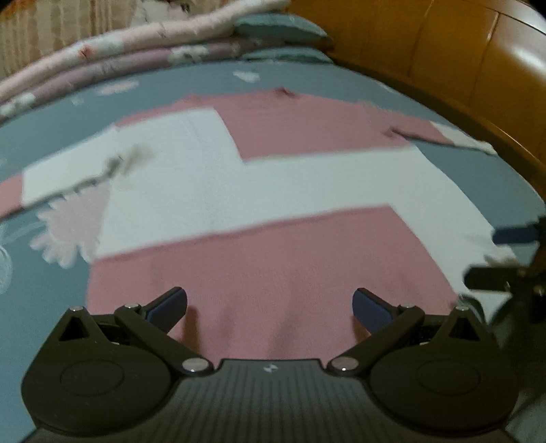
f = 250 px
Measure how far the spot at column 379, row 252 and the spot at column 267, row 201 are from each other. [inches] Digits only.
4.4

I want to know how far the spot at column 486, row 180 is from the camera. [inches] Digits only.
13.2

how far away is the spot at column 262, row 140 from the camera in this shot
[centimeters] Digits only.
32.2

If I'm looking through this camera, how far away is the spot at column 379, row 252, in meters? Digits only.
0.206

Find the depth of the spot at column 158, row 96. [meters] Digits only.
0.478

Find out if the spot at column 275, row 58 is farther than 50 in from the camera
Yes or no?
No

